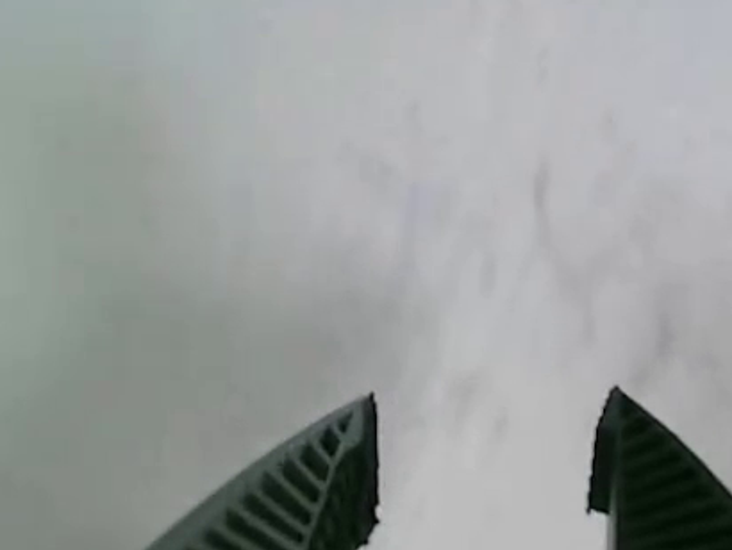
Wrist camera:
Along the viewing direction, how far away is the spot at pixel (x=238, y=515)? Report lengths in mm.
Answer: 99 mm from the camera.
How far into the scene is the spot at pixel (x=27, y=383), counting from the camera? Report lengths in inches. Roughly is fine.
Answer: About 8 in.
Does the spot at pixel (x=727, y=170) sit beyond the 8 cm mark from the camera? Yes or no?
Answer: Yes.
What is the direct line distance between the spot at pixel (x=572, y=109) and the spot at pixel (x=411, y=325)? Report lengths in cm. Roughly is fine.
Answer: Roughly 7 cm.
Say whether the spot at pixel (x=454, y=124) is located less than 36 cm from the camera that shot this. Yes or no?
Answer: Yes.
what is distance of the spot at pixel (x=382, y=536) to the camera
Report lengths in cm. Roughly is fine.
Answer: The spot at pixel (x=382, y=536) sits about 18 cm away.
